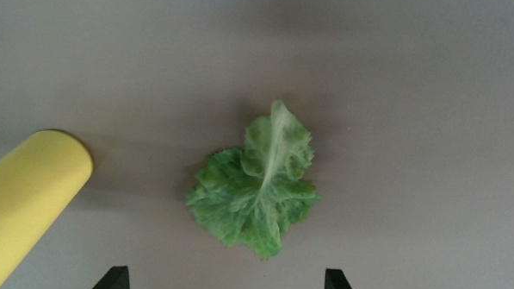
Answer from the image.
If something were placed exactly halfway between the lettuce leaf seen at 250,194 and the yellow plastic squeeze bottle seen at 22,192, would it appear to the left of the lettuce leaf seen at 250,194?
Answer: Yes
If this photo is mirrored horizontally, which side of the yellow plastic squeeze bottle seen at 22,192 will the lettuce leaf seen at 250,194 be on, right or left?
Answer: Left
